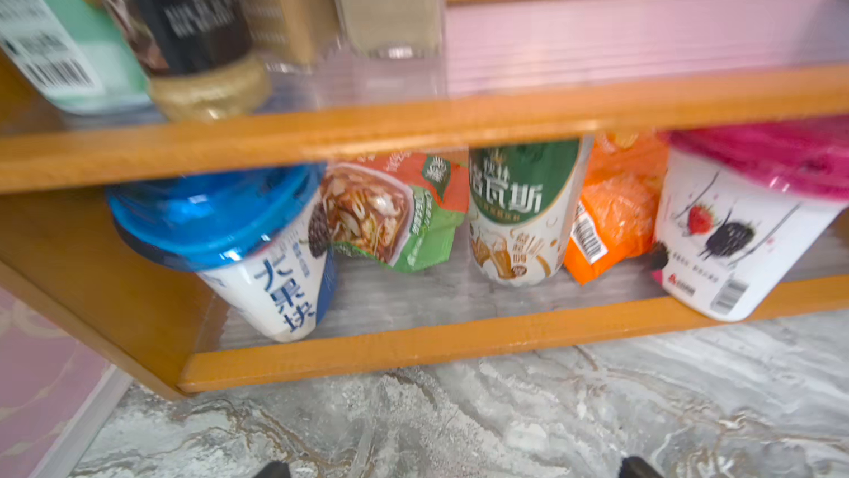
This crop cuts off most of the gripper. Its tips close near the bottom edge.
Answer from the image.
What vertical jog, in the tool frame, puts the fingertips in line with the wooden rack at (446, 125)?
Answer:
Up: 7 cm
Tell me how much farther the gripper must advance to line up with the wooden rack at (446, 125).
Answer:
Approx. 6 cm
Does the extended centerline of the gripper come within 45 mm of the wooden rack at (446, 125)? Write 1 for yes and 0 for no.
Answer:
0
